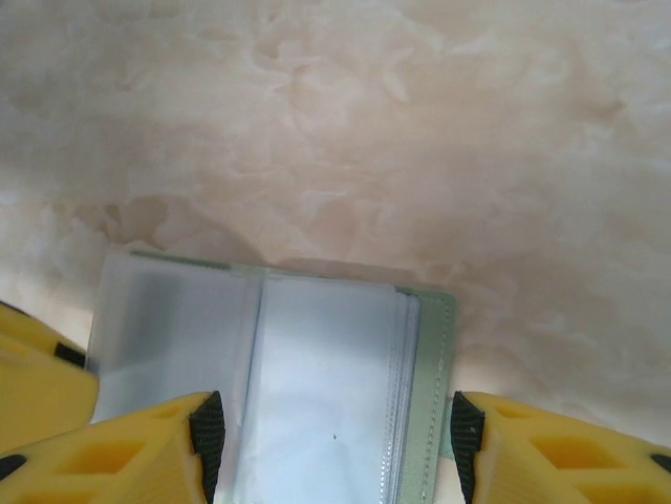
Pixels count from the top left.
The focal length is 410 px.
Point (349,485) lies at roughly 6 inches from the camera.
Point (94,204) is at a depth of 9 inches.
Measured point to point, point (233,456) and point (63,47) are 10 inches apart.
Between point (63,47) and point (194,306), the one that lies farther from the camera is point (63,47).
